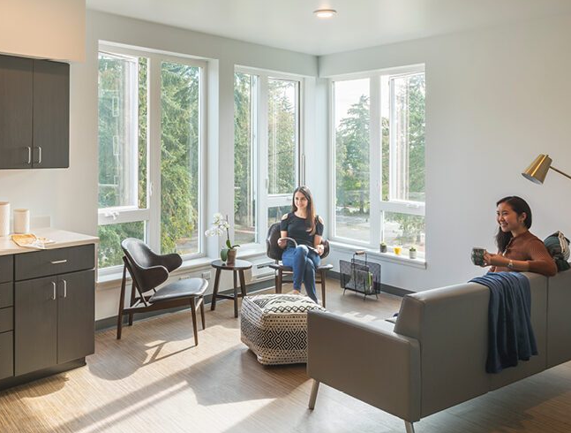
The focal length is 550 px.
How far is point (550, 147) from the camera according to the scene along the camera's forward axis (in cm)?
447

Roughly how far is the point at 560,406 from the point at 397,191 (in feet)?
9.88

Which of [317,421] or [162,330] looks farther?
[162,330]

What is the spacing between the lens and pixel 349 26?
15.7 feet

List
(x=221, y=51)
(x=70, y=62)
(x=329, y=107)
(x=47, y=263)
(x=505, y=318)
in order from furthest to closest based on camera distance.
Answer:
(x=329, y=107), (x=221, y=51), (x=70, y=62), (x=47, y=263), (x=505, y=318)

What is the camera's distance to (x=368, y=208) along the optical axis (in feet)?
20.1

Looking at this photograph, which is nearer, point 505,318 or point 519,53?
point 505,318

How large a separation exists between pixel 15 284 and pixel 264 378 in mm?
1675

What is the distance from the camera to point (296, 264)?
505 centimetres

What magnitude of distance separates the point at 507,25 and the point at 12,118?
12.9 feet

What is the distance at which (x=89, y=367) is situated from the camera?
12.5ft

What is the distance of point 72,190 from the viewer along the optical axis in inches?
169

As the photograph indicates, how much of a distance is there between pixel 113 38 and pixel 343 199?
10.3ft

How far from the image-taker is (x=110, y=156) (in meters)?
4.72

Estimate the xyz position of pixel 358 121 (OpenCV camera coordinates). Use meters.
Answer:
(0.83, -1.07, 6.16)

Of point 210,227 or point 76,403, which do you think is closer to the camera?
point 76,403

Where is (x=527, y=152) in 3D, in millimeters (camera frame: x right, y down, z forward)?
(2046, -541, 4616)

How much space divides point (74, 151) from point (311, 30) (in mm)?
2337

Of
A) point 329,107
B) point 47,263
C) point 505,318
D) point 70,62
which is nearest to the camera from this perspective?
point 505,318

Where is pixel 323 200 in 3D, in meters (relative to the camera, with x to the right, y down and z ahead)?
(0.46, -0.20, 6.54)

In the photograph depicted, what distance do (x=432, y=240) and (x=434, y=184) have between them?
21.8 inches

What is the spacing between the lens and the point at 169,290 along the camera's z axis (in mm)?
4283

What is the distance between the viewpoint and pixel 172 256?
4.62 m
